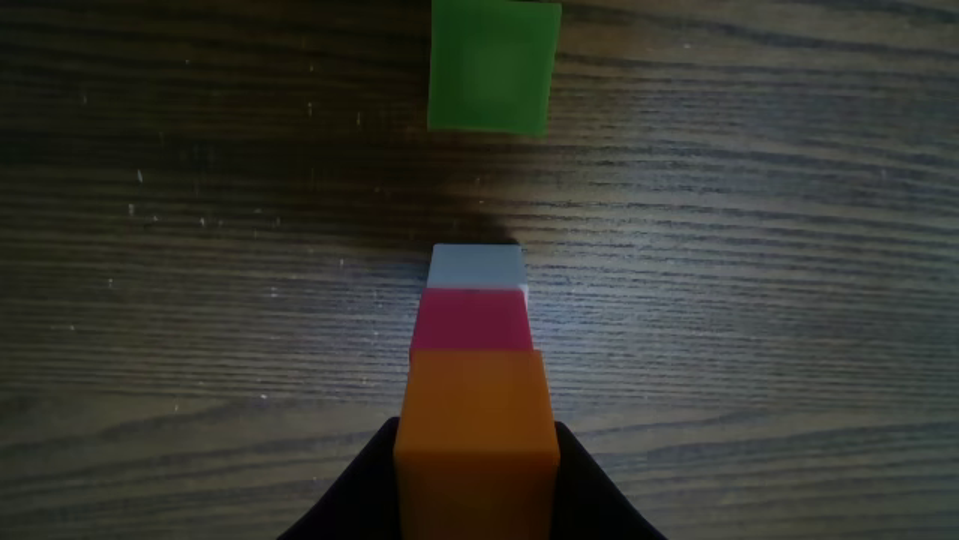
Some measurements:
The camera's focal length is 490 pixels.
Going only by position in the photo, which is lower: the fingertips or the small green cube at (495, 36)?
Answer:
The fingertips.
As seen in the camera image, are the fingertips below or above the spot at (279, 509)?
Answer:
Above.
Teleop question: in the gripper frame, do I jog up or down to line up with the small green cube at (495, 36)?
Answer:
Up.
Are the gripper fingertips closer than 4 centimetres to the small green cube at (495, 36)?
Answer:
No.
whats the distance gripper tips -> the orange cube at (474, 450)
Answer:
Approx. 2.1 centimetres.
